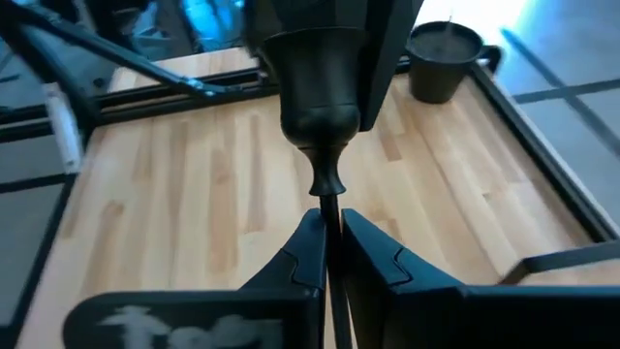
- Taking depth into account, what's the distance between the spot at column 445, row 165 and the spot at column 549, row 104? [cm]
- The spot at column 445, row 165 and the spot at column 549, row 104 are 163.7 cm apart.
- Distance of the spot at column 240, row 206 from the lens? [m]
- Measured from the camera, the spot at column 240, row 206 is 0.470 m away.
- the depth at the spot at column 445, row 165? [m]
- The z-distance from the camera to the spot at column 445, row 165 is 0.478 m.
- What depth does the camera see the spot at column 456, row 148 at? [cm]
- The camera is separated from the spot at column 456, row 148 by 49.5 cm.
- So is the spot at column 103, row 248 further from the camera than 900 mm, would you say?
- no
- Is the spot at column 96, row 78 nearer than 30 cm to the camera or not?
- no
